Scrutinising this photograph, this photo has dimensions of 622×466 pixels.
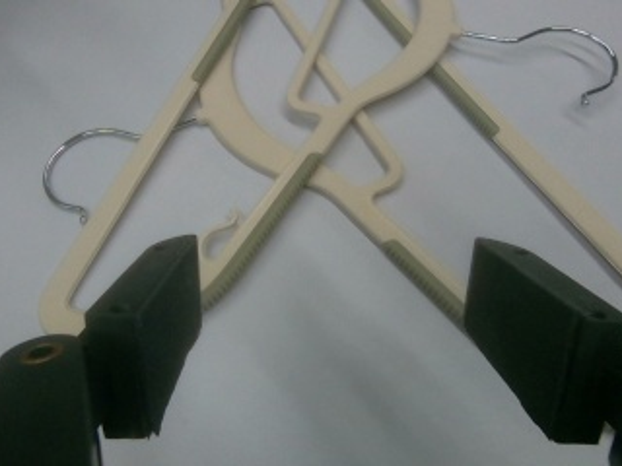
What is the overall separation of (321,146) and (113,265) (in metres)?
0.105

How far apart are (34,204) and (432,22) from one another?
227 millimetres

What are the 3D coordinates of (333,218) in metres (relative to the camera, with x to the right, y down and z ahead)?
(0.010, -0.006, 0.186)

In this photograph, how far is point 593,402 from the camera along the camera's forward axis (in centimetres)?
7.2

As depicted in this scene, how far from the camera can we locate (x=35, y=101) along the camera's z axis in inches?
8.52

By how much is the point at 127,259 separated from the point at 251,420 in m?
0.084

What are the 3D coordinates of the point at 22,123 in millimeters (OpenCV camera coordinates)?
(-148, -56, 210)

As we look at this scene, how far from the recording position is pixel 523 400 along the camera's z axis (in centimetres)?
8.2

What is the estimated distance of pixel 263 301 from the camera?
0.168 metres

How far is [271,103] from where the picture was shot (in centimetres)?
21.6

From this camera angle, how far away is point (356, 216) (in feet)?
0.601

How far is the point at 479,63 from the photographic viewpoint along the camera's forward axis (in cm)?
23.0

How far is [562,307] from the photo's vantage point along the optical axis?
0.073 meters

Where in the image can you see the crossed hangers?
(350,183)

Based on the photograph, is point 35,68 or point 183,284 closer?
point 183,284

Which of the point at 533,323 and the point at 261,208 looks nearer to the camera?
the point at 533,323

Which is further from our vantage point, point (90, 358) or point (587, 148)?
point (587, 148)

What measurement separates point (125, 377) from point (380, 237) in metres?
0.128
